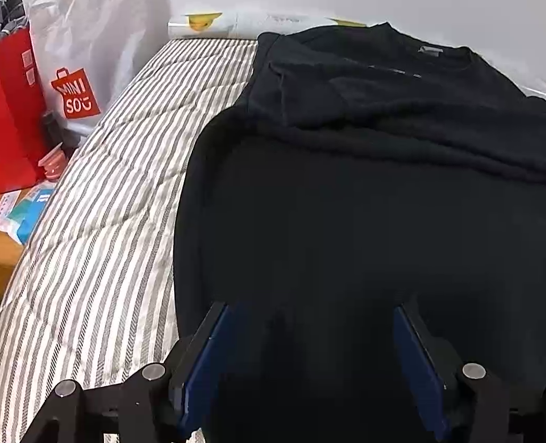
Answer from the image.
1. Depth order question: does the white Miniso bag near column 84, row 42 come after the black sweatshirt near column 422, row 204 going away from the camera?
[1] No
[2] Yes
[2] Yes
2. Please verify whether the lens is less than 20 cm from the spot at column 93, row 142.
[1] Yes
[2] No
[2] No
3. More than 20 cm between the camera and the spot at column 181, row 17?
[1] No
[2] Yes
[2] Yes
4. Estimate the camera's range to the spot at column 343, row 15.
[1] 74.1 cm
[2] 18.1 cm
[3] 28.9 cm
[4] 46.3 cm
[4] 46.3 cm
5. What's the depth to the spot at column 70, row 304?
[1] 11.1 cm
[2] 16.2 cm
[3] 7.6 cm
[2] 16.2 cm
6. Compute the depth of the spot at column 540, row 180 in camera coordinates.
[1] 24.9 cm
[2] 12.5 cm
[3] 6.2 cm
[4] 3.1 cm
[1] 24.9 cm
